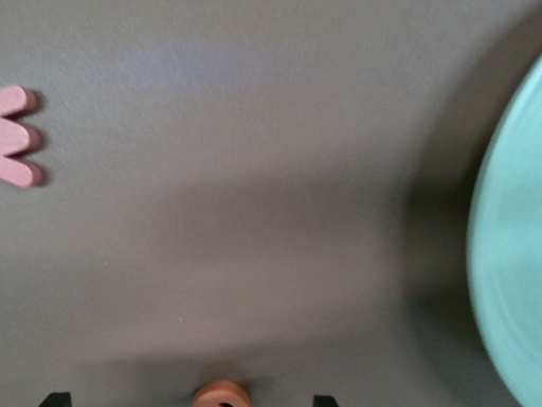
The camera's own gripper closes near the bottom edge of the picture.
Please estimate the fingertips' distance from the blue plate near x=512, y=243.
I estimate 136 mm.
